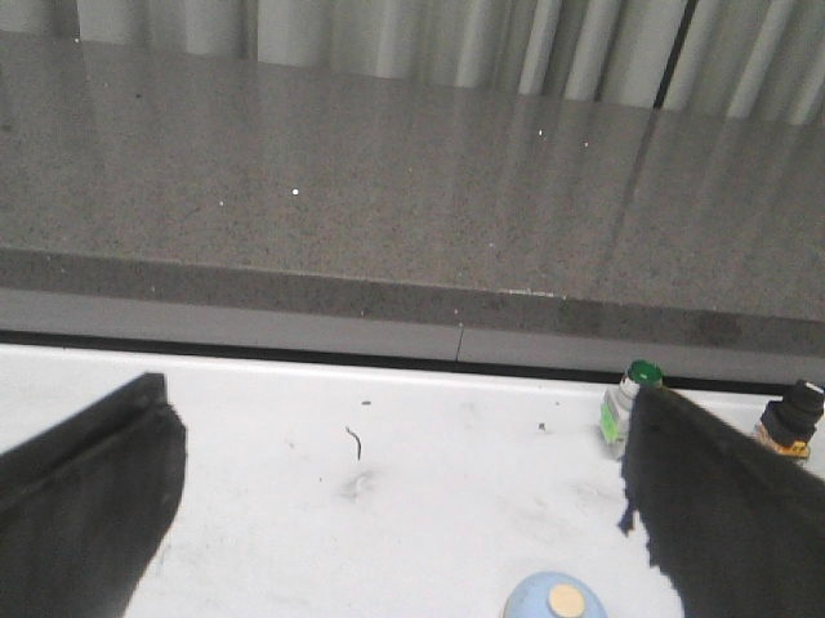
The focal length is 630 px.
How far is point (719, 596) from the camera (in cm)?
7.8
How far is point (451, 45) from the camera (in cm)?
103.8
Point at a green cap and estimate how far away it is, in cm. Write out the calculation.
Location: (642, 372)
Endpoints: (628, 370), (661, 374)
Span in the image = sqrt((661 - 628)^2 + (374 - 370)^2) = 33 px
Physical span: about 2.4 cm
Distance = focal length * physical span / span in the image = 630 * 2.4 / 33 = 45.8 cm
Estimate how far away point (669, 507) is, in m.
0.089
